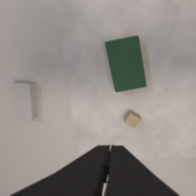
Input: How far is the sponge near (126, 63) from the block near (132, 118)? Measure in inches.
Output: 4.5 in
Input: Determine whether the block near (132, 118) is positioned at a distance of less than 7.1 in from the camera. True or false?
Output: false
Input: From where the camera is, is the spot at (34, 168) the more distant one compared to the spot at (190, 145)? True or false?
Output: true
